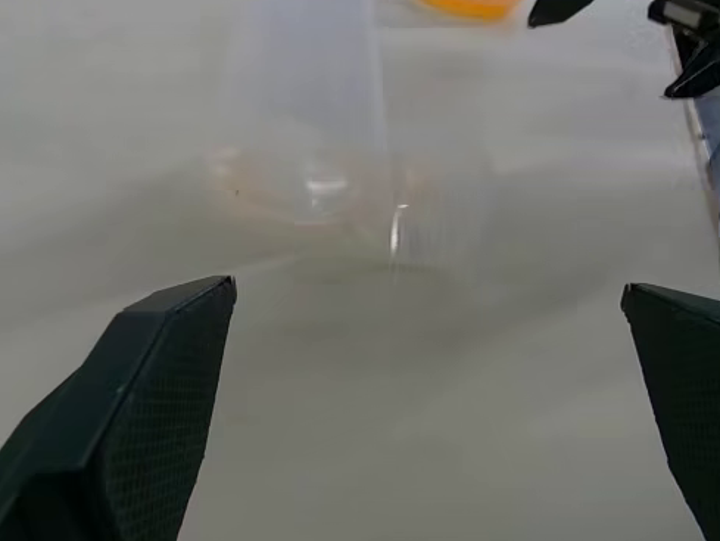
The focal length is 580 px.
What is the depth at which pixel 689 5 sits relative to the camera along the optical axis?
9.82 inches

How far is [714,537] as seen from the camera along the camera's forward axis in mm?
73

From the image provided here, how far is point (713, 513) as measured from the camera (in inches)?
2.86

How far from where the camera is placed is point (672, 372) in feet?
0.28

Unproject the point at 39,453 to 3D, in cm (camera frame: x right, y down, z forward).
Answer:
(-3.1, 1.8, 5.8)

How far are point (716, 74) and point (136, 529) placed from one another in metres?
0.25

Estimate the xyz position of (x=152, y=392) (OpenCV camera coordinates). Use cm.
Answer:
(-2.4, 1.4, 6.8)

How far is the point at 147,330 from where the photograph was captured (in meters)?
0.07

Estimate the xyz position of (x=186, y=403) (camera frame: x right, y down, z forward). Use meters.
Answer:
(-0.022, 0.017, 0.077)

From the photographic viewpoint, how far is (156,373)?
0.07 meters

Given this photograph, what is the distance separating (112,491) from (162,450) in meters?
0.01

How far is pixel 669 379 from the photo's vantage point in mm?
85

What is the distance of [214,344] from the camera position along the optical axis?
9.1cm

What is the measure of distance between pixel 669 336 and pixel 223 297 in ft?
0.23

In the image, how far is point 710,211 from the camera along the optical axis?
313mm
